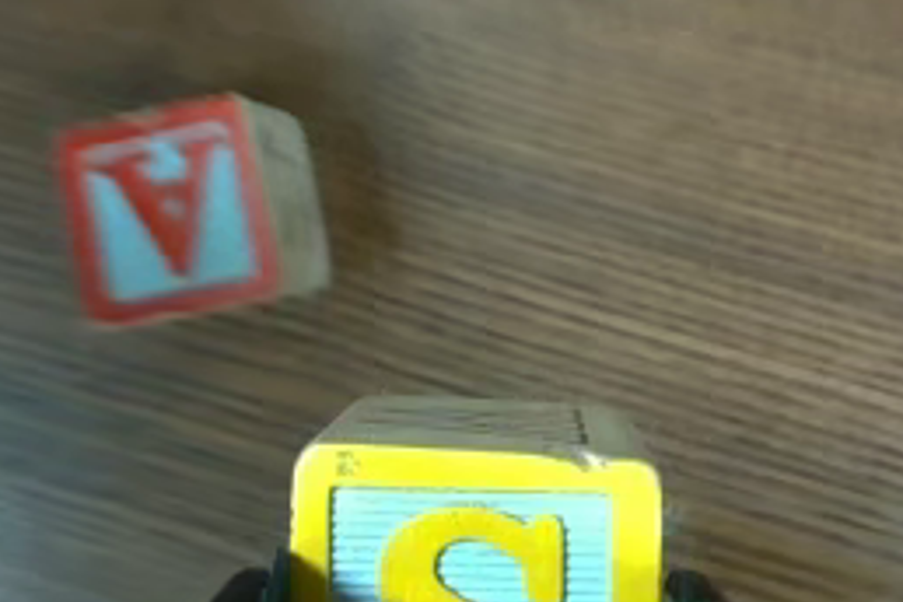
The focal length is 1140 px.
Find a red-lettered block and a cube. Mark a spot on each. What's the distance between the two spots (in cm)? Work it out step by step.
Red-lettered block: pixel (187, 176), depth: about 16.4 cm
Cube: pixel (474, 505), depth: about 8.9 cm
Offset in the image plane: about 5.0 cm
Depth offset = 16.4 - 8.9 = 7.5 cm
Straight-line distance = sqrt(offset in the image plane^2 + depth offset^2) = sqrt(5.0^2 + 7.5^2) = 9.0 cm
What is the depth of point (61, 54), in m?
0.198
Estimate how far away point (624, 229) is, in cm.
18.6
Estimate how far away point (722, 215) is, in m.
0.184
